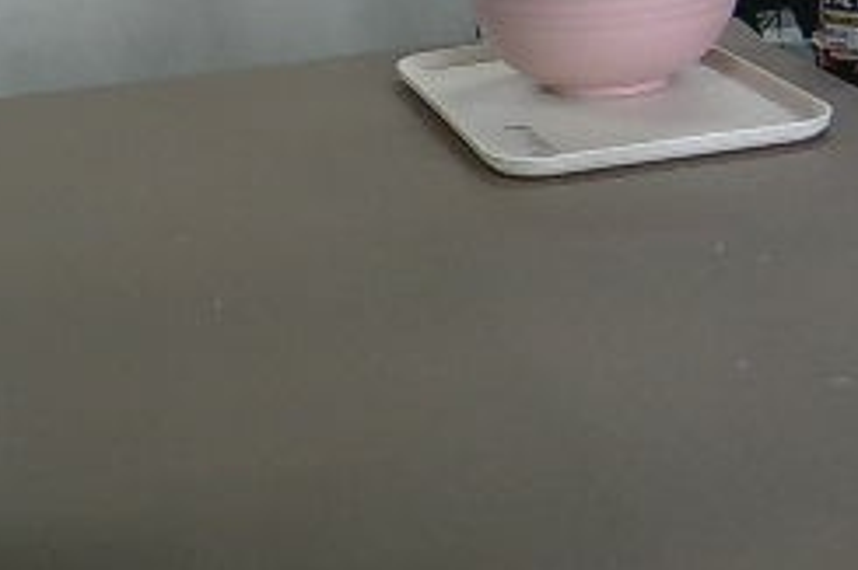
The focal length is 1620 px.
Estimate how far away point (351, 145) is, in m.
1.091
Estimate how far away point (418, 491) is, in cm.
63.4
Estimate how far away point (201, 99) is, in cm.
124.9
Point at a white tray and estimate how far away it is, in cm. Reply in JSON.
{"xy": [723, 103], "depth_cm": 107.1}
